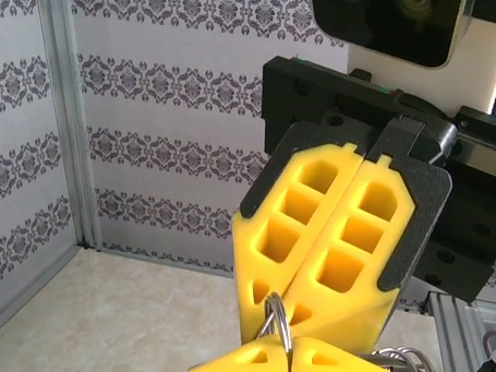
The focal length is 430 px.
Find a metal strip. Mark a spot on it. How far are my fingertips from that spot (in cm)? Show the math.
Where the fingertips would meet: pixel (290, 359), depth ≈ 9.4 cm
Metal strip: pixel (89, 227), depth ≈ 90.9 cm
Ahead = object depth - fingertip depth = 90.9 - 9.4 = 81.5 cm
Right of the fingertips ≈ -42.0 cm
Down from the fingertips ≈ 1.7 cm
Straight-line distance = √(ahead² + right² + down²) = √(81.5² + (-42.0)² + 1.7²) = 91.7 cm
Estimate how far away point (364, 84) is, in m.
0.15
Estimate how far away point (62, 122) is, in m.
0.79
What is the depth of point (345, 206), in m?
0.12
